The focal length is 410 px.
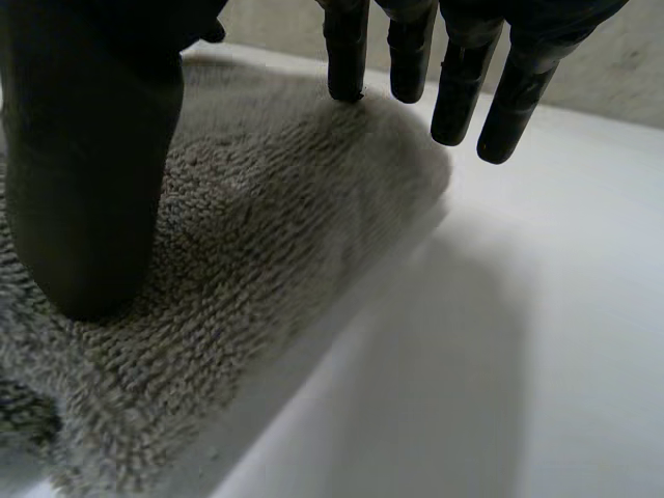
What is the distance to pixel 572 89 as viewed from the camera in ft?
1.784

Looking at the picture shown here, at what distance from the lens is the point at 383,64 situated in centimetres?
66.3

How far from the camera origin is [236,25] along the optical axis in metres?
0.771

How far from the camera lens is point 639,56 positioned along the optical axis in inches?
19.55

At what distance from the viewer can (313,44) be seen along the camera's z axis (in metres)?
0.707

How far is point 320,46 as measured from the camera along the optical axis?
0.704 m
